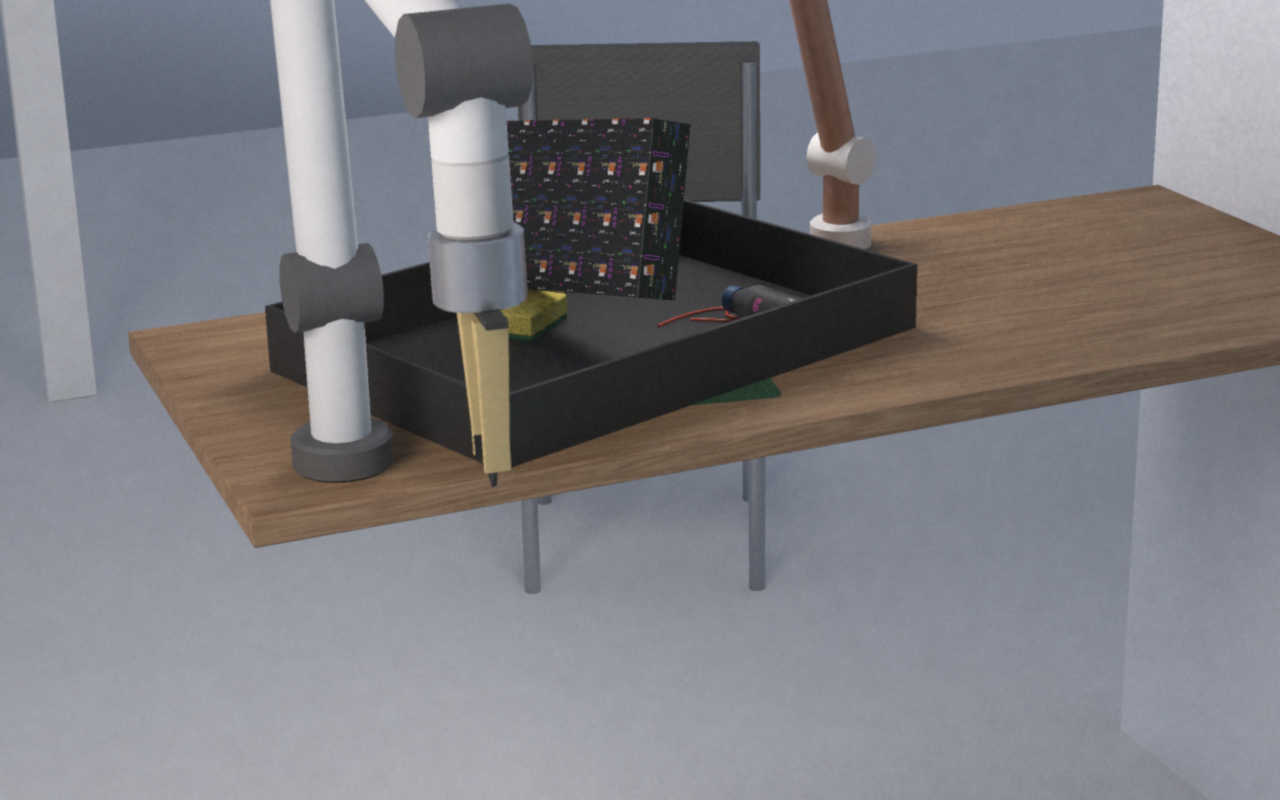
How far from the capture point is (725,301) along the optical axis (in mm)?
2650

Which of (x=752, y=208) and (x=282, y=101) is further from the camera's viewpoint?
(x=752, y=208)

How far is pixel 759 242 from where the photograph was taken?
109.83 inches

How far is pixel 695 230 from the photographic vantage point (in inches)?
113.01

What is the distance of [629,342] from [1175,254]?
2.400ft

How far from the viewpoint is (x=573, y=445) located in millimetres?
2325

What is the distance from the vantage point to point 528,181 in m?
2.625

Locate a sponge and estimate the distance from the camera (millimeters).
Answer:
[536,315], 2611 millimeters

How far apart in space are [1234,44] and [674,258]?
913 mm

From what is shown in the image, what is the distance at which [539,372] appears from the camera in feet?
8.262

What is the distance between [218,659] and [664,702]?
2.408 ft

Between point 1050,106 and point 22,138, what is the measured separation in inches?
136.76

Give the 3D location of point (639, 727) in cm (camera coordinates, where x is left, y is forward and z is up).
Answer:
(0.1, 351.7, -49.2)

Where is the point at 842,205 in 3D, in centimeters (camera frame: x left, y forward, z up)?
(-25.0, 289.3, 24.0)

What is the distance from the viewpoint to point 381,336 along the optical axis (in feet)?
8.635

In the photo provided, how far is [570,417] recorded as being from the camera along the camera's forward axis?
2312 mm

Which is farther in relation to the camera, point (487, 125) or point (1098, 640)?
point (1098, 640)

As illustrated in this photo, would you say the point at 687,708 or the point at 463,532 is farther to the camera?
the point at 463,532
